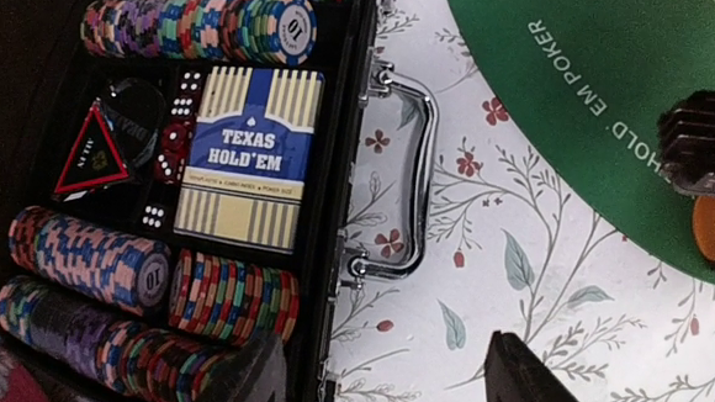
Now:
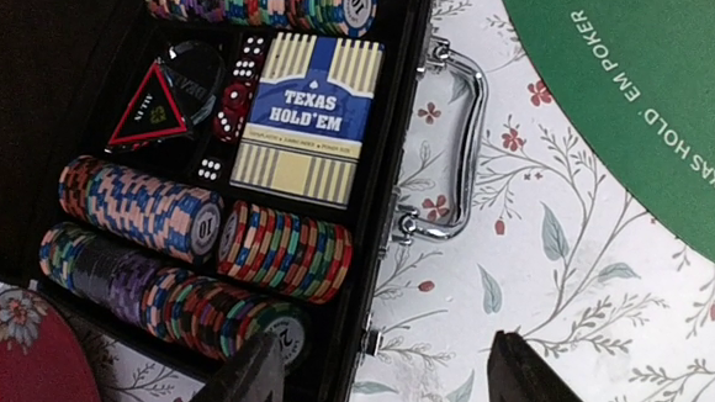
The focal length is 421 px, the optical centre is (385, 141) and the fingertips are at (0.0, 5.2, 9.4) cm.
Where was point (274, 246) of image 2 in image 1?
[219, 299]
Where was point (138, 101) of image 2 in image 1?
[80, 147]
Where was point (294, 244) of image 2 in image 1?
[239, 296]
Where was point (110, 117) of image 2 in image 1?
[54, 164]
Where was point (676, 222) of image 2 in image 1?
[649, 238]
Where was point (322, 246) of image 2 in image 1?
[268, 296]
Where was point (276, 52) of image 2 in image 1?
[212, 88]
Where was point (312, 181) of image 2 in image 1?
[255, 226]
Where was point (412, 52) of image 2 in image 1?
[352, 80]
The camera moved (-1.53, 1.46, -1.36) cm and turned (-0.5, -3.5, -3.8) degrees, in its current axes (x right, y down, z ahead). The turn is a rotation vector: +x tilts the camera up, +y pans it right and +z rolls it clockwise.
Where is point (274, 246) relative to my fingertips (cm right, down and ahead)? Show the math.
Match in image 1: (219, 299)
Lens distortion: too large to triangulate
Depth ≈ 18.2 cm
Right of the camera ≈ -5.0 cm
Down from the camera ≈ 4.8 cm
From the fingertips = (right, down, depth) - fingertips = (-5.0, 4.8, 18.2) - (0.0, 5.2, 9.4) = (-5.0, -0.4, 8.8) cm
Is that point where the fingertips would close? no
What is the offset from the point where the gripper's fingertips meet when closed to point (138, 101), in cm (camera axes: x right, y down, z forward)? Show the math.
Match in image 1: (80, 147)
Lens distortion: too large to triangulate
Depth ≈ 23.2 cm
Right of the camera ≈ -15.4 cm
Down from the camera ≈ -2.5 cm
From the fingertips = (right, down, depth) - fingertips = (-15.4, -2.5, 23.2) - (0.0, 5.2, 9.4) = (-15.4, -7.7, 13.8) cm
Is that point where the fingertips would close? no
